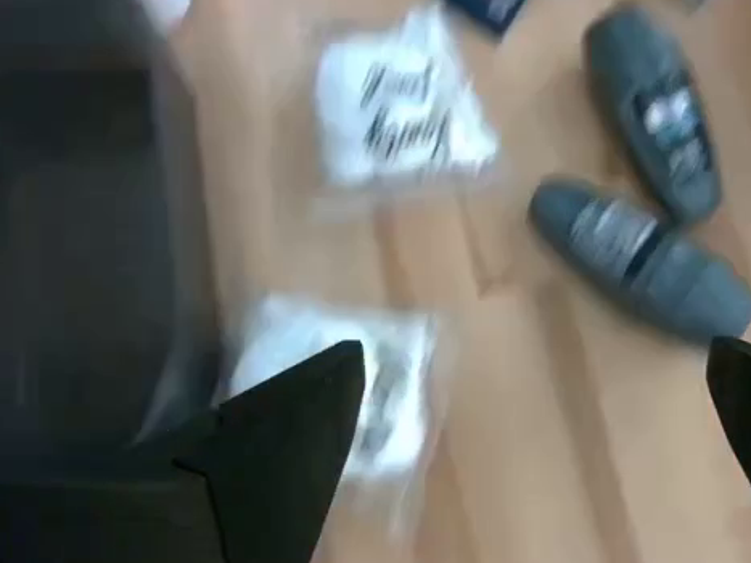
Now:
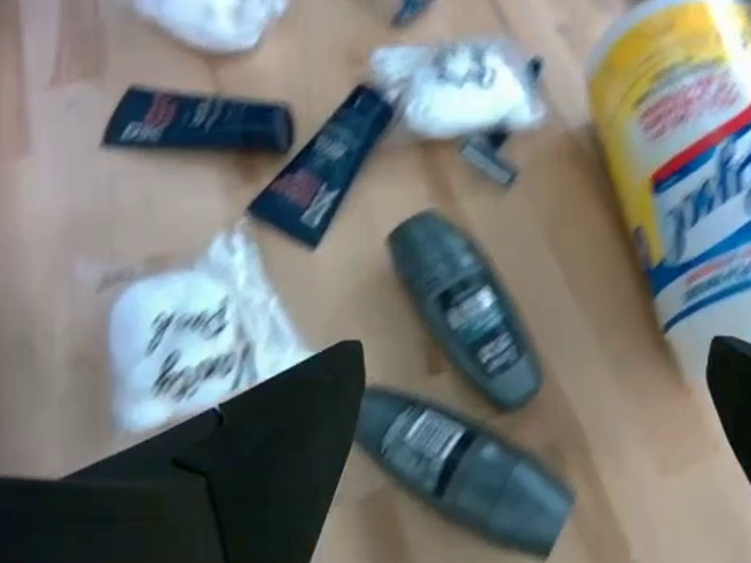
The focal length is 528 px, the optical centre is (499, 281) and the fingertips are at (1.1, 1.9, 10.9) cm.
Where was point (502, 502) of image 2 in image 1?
[689, 299]
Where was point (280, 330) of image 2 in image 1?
[471, 115]
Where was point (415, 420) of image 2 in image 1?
[603, 212]
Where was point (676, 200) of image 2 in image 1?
out of view
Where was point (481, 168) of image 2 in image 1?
out of view
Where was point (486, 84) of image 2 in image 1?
out of view
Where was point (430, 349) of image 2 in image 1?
[609, 153]
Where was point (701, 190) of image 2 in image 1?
out of view
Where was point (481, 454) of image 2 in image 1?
[671, 252]
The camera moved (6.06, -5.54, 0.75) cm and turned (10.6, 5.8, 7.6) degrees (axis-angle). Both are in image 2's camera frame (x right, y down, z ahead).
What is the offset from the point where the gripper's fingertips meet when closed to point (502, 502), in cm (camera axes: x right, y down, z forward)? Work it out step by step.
In image 1: (689, 299)
Lens distortion: small
Corrected for the turn = (689, 299) rotated by (-10.6, -5.8, -7.6) degrees = (641, 374)
Shift in x = 641 - 502 = 139 px
Pixels from centre = 641 - 499 = 142 px
Depth = (focal length * move right - pixels from centre * move ahead) / shift = (528 * 6.06 - 142 * 0.75) / 139 = (3199.68 - 106.5) / 139 = 3093.18 / 139 = 22.3 cm
Right of the camera = (x - centre x) * depth / focal length = (502 - 499) * 22.3 / 528 = 0.1 cm
Down from the camera = (y - centre y) * depth / focal length = (502 - 281) * 22.3 / 528 = 9.3 cm
Offset = (right, down, depth) - fingertips = (0.1, 9.3, 22.3) - (1.1, 1.9, 10.9) = (-1.0, 7.4, 11.4) cm
Would the fingertips close on that exact spot? no
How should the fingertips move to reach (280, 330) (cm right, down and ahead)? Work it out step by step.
In image 1: (471, 115)
Lens distortion: small
Corrected for the turn = (471, 115) rotated by (-10.6, -5.8, -7.6) degrees = (404, 224)
Shift in x = 404 - 280 = 124 px
Pixels from centre = 404 - 499 = -95 px
Depth = (focal length * move right - pixels from centre * move ahead) / shift = (528 * 6.06 - (-95) * 0.75) / 124 = (3199.68 - (-71.25)) / 124 = 3270.93 / 124 = 26.4 cm
Right of the camera = (x - centre x) * depth / focal length = (280 - 499) * 26.4 / 528 = -10.9 cm
Down from the camera = (y - centre y) * depth / focal length = (330 - 281) * 26.4 / 528 = 2.4 cm
Offset = (right, down, depth) - fingertips = (-10.9, 2.4, 26.4) - (1.1, 1.9, 10.9) = (-12.0, 0.5, 15.5) cm
Would the fingertips close on that exact spot? no
